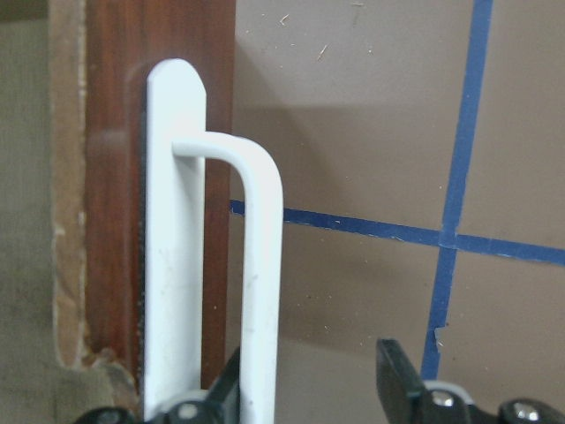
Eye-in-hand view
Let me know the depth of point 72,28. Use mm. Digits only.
108

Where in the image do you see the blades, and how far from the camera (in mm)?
blades not found

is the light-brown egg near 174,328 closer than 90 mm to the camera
not in the image

